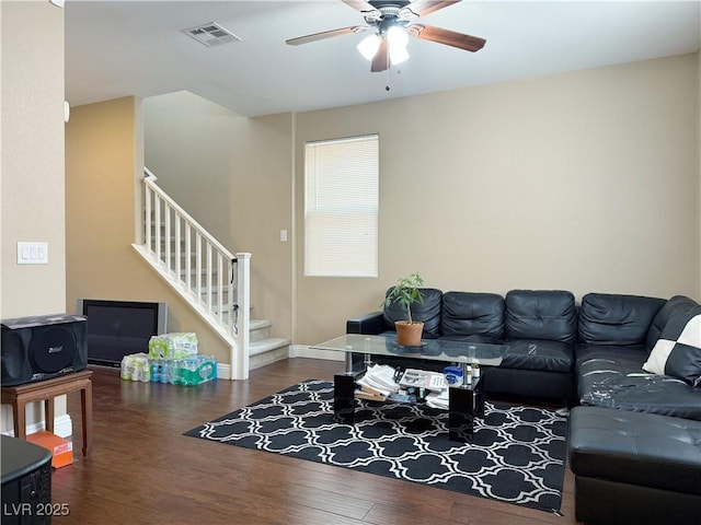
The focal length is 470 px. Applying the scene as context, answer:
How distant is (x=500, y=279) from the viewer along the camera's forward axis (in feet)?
15.0

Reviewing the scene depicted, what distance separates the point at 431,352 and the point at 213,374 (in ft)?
7.49

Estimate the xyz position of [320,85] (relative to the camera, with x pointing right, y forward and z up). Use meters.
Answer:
(-0.30, 4.58, 1.74)

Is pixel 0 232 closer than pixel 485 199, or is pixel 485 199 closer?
pixel 0 232

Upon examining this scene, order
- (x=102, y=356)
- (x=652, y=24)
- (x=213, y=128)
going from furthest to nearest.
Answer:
(x=213, y=128) > (x=102, y=356) > (x=652, y=24)

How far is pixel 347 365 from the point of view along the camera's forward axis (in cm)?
327

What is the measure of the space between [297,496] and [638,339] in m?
3.00

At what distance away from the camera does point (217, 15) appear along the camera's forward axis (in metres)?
3.20

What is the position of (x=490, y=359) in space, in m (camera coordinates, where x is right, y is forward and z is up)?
(0.90, 3.00, -0.62)

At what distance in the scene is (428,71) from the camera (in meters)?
4.24

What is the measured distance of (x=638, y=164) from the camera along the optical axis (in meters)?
4.04

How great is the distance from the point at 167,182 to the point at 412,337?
14.7 feet

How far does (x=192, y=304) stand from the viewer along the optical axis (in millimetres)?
4684

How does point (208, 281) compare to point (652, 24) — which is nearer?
point (652, 24)

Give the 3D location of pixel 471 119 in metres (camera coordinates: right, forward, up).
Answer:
(1.21, 4.65, 1.42)

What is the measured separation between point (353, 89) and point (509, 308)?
2.62m

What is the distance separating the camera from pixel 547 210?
4.37 m

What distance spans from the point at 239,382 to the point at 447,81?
3.47 meters

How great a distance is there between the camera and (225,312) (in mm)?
5215

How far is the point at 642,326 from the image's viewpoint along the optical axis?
12.3 ft

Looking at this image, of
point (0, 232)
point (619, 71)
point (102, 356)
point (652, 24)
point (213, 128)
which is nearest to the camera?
point (0, 232)

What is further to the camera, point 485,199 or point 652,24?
point 485,199

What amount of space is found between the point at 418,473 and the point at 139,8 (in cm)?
337
